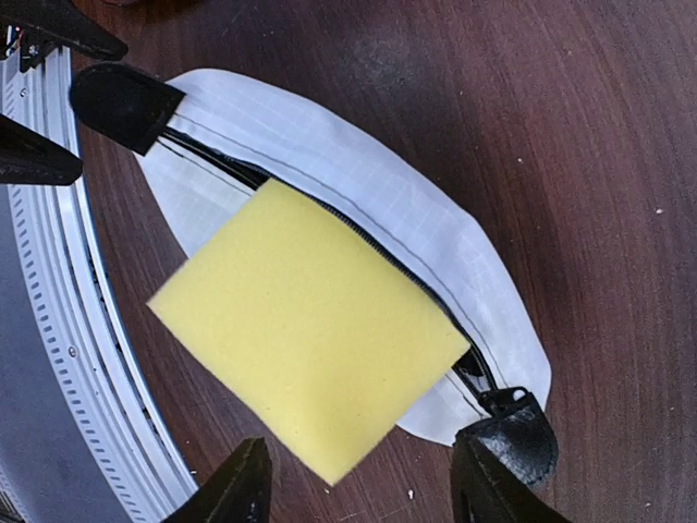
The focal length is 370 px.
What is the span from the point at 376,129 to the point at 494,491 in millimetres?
201

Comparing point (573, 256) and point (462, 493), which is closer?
point (462, 493)

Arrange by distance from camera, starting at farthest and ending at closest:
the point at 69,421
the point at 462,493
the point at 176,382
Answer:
the point at 69,421 > the point at 176,382 > the point at 462,493

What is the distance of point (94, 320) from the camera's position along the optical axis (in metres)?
0.26

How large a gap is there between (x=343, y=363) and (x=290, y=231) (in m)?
0.04

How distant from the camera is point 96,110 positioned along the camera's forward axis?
96mm

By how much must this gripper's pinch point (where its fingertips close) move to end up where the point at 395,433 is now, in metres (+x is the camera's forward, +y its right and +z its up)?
(0.143, 0.027, -0.065)

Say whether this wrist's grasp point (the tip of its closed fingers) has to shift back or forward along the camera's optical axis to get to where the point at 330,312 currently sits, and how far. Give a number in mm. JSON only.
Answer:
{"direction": "forward", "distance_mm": 21}

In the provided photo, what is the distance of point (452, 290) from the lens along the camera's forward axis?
12.1 cm

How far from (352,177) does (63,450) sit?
1.472 feet

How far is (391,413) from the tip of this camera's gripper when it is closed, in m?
0.03

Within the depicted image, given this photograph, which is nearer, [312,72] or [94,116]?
[94,116]

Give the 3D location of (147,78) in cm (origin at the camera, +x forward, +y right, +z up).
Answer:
(9.9, -6.8, 5.9)

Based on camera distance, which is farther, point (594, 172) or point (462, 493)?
point (594, 172)

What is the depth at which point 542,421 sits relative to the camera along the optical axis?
119 millimetres

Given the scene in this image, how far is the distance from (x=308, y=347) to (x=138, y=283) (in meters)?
0.21

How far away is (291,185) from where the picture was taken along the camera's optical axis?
0.11 meters

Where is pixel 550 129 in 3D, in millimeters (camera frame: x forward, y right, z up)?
(201, 124, 82)

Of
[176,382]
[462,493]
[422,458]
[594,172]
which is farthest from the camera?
[176,382]

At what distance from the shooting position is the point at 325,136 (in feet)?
0.38

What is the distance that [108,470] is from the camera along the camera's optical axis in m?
0.28

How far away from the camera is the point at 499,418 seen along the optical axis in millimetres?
122

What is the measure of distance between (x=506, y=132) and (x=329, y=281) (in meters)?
0.16

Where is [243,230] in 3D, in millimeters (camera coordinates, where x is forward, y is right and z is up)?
(113, -35, 9)

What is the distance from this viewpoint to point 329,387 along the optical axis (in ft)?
0.37

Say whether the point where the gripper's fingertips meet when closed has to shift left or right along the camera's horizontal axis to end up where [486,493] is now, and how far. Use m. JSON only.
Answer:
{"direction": "right", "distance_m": 0.027}

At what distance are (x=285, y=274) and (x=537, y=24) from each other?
0.23 meters
